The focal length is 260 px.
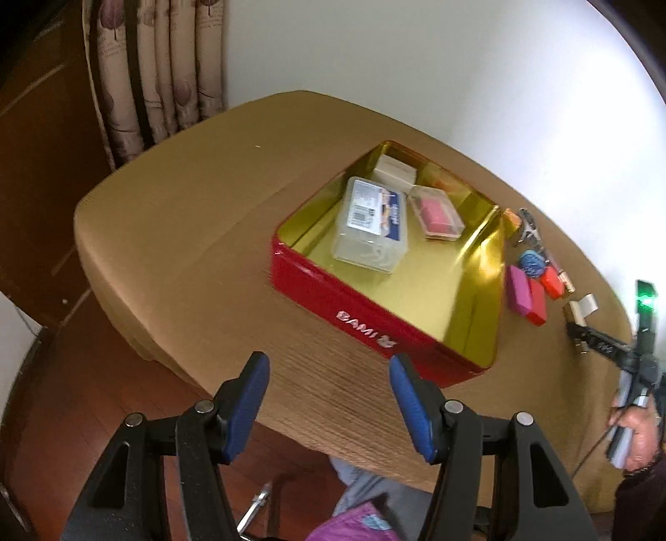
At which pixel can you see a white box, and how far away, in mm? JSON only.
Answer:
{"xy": [393, 170], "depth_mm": 264}

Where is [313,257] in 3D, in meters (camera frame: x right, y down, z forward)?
(-0.015, -0.025, 0.243)

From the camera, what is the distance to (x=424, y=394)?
81 mm

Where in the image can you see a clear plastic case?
[370, 227]

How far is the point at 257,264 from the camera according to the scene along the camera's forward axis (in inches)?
9.12

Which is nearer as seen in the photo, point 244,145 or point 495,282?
point 495,282

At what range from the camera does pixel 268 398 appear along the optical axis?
17.3cm

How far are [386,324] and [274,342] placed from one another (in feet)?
0.29

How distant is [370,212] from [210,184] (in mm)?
203

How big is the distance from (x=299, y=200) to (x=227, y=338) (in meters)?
0.18

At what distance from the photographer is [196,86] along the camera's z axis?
538mm

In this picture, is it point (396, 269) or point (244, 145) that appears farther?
point (244, 145)

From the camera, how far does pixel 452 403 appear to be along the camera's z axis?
7.3 centimetres

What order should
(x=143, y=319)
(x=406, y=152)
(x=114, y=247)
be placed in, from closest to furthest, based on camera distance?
(x=143, y=319), (x=114, y=247), (x=406, y=152)

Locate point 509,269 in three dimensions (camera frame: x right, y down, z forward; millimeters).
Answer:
(238, -20, 276)

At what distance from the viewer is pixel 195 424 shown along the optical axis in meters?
0.06

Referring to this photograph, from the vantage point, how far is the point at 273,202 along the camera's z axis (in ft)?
0.91

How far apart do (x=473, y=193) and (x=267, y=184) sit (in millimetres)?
270

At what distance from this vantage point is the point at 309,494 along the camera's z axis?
0.58 meters

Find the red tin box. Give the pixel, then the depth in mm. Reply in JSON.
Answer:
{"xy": [354, 308], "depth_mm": 176}
